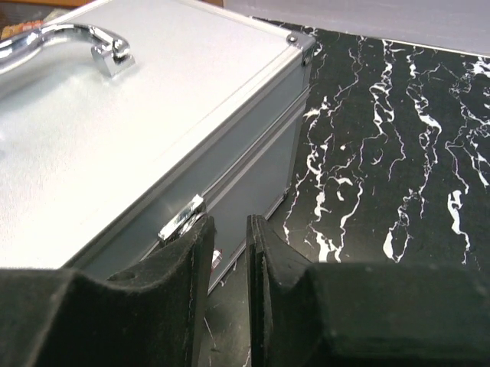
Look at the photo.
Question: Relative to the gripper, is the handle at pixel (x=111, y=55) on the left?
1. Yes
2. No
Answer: 1

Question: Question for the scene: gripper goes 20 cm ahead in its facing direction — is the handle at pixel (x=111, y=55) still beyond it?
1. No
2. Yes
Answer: 1

